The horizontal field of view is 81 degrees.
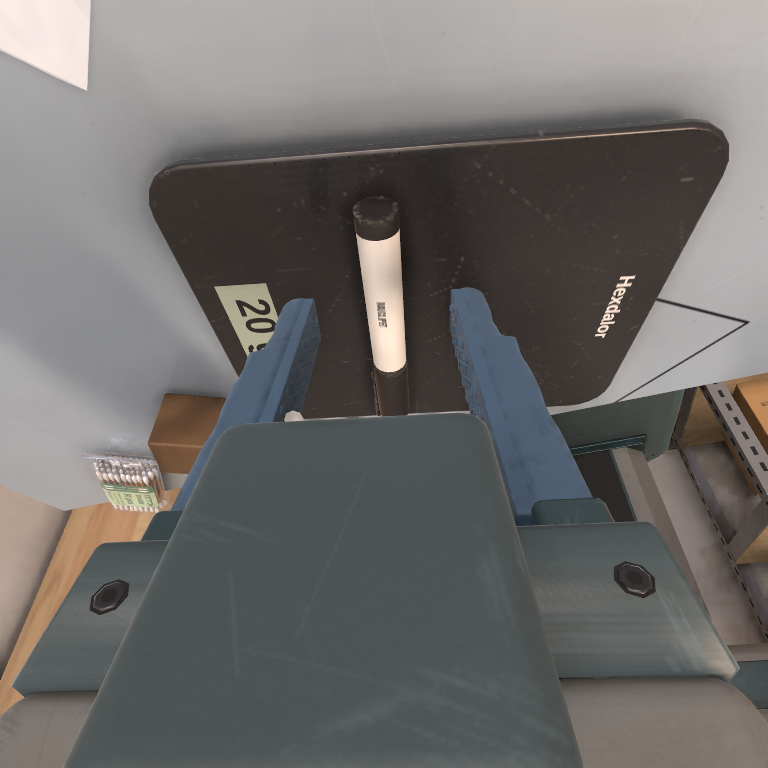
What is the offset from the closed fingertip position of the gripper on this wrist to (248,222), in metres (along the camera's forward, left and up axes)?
(0.013, 0.054, 0.039)

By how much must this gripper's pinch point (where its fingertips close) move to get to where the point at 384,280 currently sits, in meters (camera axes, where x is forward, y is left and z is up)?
(0.016, 0.000, 0.016)

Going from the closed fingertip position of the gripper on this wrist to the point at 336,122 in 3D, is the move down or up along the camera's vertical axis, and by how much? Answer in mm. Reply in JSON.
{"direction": "up", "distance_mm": 72}

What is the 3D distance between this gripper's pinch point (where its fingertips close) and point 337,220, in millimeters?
46

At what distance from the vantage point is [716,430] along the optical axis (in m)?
1.31

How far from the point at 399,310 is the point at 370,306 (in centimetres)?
1.3

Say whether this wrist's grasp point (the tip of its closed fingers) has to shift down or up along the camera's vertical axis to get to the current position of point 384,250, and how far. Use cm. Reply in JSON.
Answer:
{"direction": "up", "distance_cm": 2.5}

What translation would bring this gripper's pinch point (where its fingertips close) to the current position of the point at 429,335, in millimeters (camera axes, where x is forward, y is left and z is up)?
(66, -24, -1)

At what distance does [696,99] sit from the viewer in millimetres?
163

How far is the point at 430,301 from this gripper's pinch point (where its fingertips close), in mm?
55

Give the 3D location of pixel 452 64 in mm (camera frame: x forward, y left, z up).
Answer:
(153, -23, 109)

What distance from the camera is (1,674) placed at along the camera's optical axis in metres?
0.65

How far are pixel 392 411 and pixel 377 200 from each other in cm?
12.2

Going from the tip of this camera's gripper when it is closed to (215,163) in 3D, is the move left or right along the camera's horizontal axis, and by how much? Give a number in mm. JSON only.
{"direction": "left", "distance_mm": 61}

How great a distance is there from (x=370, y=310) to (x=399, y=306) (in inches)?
0.51

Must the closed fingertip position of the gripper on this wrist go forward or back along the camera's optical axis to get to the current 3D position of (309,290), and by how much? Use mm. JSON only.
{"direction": "forward", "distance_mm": 42}

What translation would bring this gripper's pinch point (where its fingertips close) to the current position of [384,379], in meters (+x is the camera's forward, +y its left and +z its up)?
(0.067, 0.000, -0.024)

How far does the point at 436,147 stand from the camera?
0.16 metres

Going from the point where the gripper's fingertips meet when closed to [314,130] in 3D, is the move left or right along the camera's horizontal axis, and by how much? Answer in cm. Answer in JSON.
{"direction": "left", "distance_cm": 2.6}

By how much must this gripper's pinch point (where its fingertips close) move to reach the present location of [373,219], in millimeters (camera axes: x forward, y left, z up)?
(-4, 4, 34)
